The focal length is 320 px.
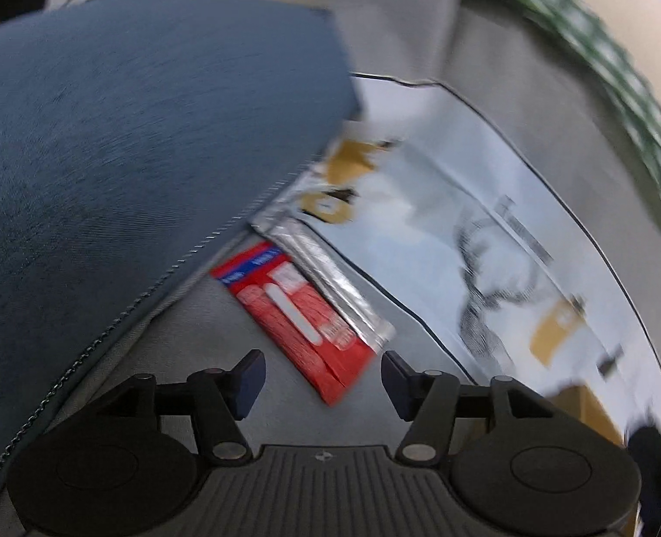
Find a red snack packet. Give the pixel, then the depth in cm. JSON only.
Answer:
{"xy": [292, 324], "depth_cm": 25.2}

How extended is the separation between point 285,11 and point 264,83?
0.419 feet

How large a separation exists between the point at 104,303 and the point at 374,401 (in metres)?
0.219

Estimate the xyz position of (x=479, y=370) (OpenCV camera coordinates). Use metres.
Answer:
(0.176, 0.118, 0.338)

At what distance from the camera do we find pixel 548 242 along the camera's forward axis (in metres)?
0.391

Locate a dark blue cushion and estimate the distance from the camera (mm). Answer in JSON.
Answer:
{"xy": [139, 163], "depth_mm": 113}

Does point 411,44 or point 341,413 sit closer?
point 341,413

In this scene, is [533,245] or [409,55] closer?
[409,55]

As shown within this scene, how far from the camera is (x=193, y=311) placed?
228mm

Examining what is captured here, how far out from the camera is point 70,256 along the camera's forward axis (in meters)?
0.094

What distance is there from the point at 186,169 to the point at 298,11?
23.7 cm

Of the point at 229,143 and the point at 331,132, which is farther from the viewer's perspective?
the point at 331,132

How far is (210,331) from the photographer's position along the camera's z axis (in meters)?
0.226

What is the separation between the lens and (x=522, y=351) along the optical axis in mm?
409

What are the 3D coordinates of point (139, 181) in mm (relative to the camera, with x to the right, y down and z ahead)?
(-80, -37, 115)

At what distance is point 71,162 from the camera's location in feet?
0.277

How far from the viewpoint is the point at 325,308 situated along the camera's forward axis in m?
0.271

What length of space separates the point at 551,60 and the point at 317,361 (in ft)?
1.497

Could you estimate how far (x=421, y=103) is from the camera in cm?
31.4
